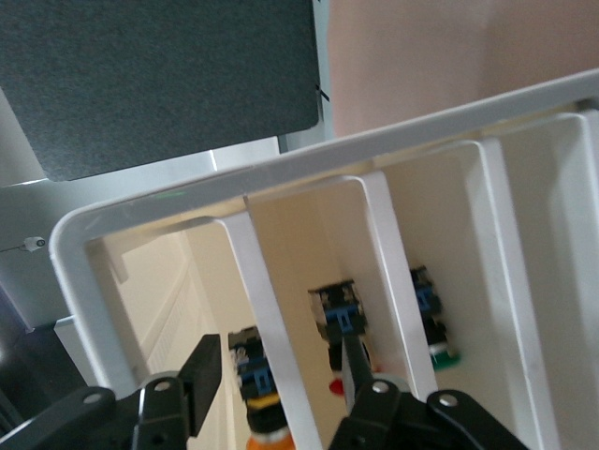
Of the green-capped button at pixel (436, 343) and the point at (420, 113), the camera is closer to the green-capped button at pixel (436, 343).
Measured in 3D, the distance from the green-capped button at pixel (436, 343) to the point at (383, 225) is 0.15 meters.
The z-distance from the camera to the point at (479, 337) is 0.24 meters.
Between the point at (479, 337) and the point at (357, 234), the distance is 0.12 meters.
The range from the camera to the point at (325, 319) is 0.26 meters.
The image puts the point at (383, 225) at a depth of 0.17 meters.
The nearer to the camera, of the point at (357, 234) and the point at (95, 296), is the point at (95, 296).
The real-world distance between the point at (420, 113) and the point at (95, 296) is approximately 0.36 meters.
